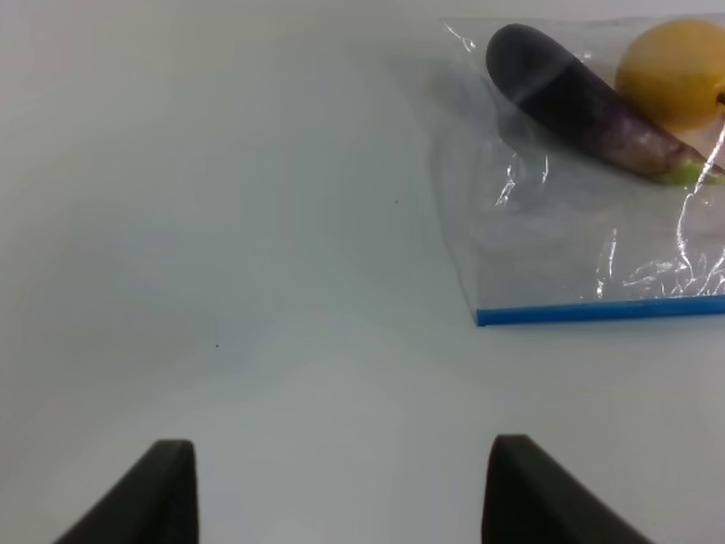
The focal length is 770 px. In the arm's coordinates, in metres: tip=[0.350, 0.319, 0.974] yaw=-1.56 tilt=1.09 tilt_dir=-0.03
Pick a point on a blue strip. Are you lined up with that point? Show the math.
Blue strip: pixel (694, 305)
Spot straight below the gripper: below the image
Error right in the image ≈ 0.200 m
Error up in the image ≈ 0.192 m
Image right, in the arm's axes = (cos(yaw), sin(yaw)) = (cos(-1.56), sin(-1.56)) = (0.011, -1.000)
Image up, in the arm's axes = (-sin(yaw), cos(yaw)) = (1.000, 0.011)
Move = error right × image right + error up × image up = 0.200 × (0.011, -1.000) + 0.192 × (1.000, 0.011) = (0.194, -0.198) m
Target = tip + move = (0.350, 0.319) + (0.194, -0.198) = (0.544, 0.121) m
Length of the move = √(0.194² + (-0.198)²) = 0.277 m
Lined up (within 0.02 m)? 0.277 ≥ 0.02, so no
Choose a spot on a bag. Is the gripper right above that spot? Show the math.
Bag: pixel (559, 234)
Spot straight below the gripper: below the image
Error right in the image ≈ 0.143 m
Error up in the image ≈ 0.242 m
Image right, in the arm's axes = (cos(yaw), sin(yaw)) = (cos(-1.56), sin(-1.56)) = (0.011, -1.000)
Image up, in the arm's axes = (-sin(yaw), cos(yaw)) = (1.000, 0.011)
Move = error right × image right + error up × image up = 0.143 × (0.011, -1.000) + 0.242 × (1.000, 0.011) = (0.244, -0.140) m
Target = tip + move = (0.350, 0.319) + (0.244, -0.140) = (0.594, 0.179) m
Length of the move = √(0.244² + (-0.140)²) = 0.281 m
Lined up (within 0.02 m)? 0.281 ≥ 0.02, so no
